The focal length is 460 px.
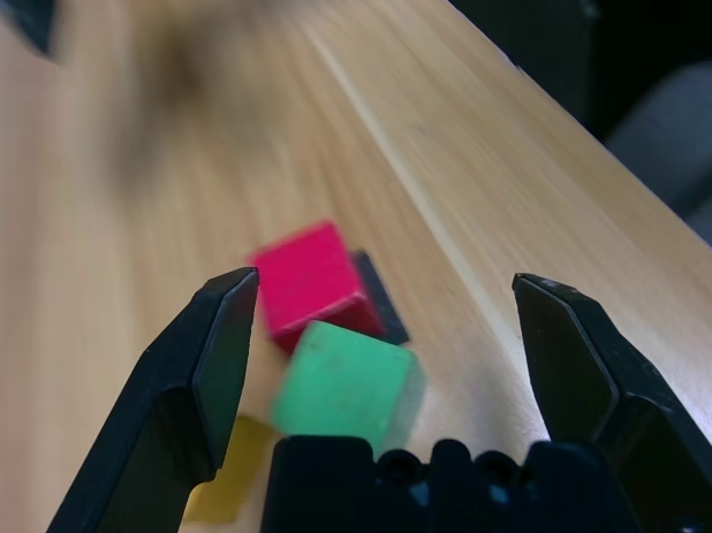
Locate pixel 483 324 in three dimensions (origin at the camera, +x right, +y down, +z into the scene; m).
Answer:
(0.052, 0.024, 0.184)

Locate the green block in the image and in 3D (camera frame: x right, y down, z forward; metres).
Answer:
[346, 386], at (-0.003, 0.038, 0.145)

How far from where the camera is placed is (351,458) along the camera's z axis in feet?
0.20

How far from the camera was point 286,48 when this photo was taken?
1.074 feet

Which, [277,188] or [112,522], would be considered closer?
[112,522]

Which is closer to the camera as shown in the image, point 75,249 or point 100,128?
point 75,249

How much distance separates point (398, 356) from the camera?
145 millimetres

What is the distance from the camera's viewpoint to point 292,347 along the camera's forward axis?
0.18 metres

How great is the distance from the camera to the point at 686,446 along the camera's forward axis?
0.217 feet

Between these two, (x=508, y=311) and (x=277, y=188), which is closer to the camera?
(x=508, y=311)

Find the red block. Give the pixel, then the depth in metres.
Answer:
(310, 282), 0.170 metres

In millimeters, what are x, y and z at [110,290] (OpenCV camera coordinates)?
(-139, 14, 253)

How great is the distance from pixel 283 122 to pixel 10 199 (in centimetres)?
21.9

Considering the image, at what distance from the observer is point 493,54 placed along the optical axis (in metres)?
0.26

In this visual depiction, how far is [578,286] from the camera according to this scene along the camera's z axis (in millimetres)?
180

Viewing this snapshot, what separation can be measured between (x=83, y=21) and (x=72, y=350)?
0.40 meters

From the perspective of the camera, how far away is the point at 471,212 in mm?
213

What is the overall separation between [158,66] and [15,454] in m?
0.30

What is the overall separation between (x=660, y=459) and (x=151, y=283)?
9.42 inches
